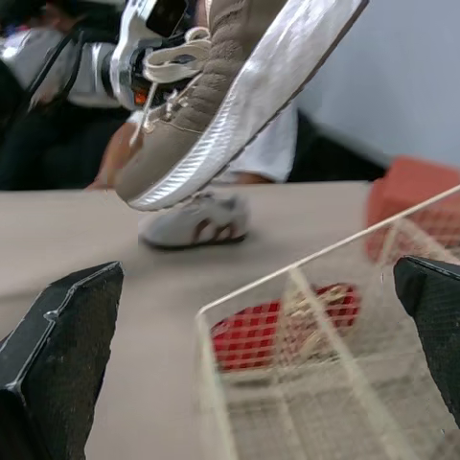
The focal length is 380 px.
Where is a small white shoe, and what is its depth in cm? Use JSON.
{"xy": [212, 220], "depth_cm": 49.4}
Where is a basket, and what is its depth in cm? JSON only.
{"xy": [348, 307], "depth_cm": 32.7}
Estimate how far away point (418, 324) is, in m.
0.09
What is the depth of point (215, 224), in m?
0.49
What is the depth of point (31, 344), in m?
0.06
